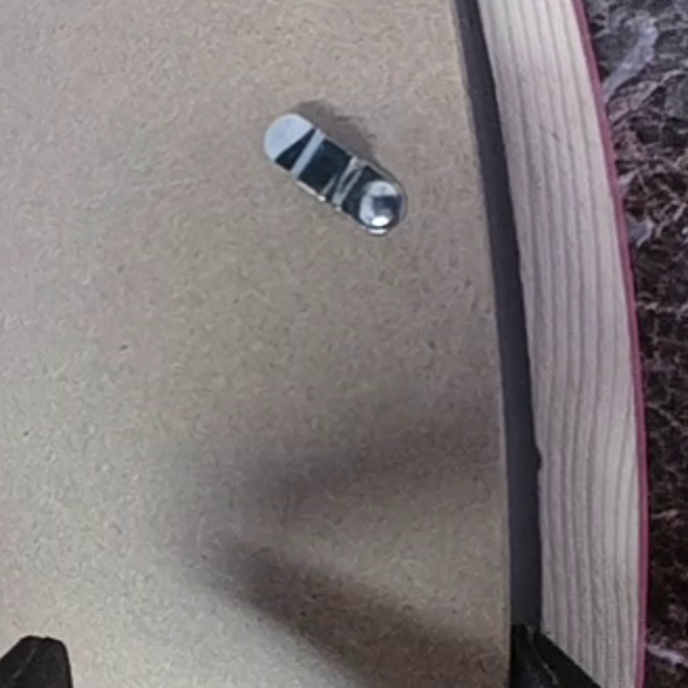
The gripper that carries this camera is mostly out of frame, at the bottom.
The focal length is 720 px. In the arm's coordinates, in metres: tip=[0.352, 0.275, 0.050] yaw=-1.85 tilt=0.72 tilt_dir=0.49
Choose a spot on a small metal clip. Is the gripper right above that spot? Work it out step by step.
Small metal clip: at (344, 180)
Going straight down, the gripper lands at: (370, 613)
Offset right in the picture ≈ -0.003 m
Offset up in the picture ≈ 0.076 m
Picture right, in the arm's axes = (cos(yaw), sin(yaw)) = (cos(-1.85), sin(-1.85)) = (-0.276, -0.961)
Picture up, in the arm's axes = (-sin(yaw), cos(yaw)) = (0.961, -0.276)
Move = offset right * picture right + offset up * picture up = -0.003 * (-0.276, -0.961) + 0.076 * (0.961, -0.276) = (0.074, -0.018) m
New position = tip + move = (0.352, 0.275) + (0.074, -0.018) = (0.426, 0.257) m
Distance to move = sqrt(0.074^2 + (-0.018)^2) = 0.076 m
Lined up (within 0.02 m)? 0.076 >= 0.02, so no
